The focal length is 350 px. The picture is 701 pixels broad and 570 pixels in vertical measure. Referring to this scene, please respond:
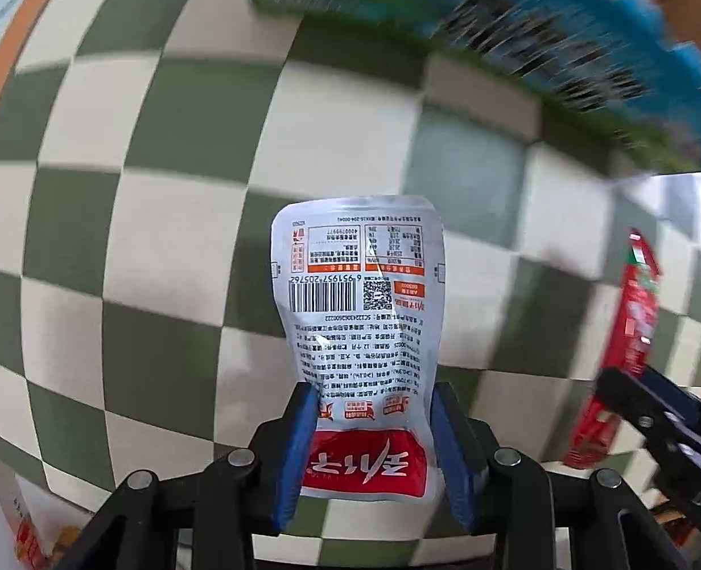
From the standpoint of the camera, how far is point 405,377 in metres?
0.115

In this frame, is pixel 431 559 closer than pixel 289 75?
No

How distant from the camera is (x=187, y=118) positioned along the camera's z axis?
15.8 cm

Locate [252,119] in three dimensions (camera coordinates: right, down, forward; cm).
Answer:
(-5.1, -8.6, 16.2)

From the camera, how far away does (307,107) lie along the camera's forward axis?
0.540 feet

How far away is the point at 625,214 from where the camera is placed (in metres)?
0.195

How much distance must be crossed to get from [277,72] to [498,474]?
0.198 meters

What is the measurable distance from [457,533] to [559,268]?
0.212 meters

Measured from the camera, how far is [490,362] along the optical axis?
19.6 cm

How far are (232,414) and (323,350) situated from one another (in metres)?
0.097

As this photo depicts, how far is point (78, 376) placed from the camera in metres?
0.167

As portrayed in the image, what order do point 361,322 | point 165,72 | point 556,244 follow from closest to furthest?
point 361,322 < point 165,72 < point 556,244

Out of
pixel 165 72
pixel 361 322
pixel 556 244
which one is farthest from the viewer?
pixel 556 244

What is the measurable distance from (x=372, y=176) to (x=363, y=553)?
25.9cm

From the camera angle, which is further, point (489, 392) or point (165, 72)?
point (489, 392)

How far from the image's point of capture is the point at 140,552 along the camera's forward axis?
45mm

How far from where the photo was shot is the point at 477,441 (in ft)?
0.281

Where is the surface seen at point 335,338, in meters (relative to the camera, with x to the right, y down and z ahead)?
(-0.005, 0.018, 0.120)

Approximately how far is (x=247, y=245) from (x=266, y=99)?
7.8cm

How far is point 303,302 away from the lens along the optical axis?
122 mm

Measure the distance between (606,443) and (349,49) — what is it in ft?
0.852

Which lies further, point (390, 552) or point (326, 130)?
point (390, 552)

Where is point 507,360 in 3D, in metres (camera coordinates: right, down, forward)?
(0.097, 0.046, 0.198)
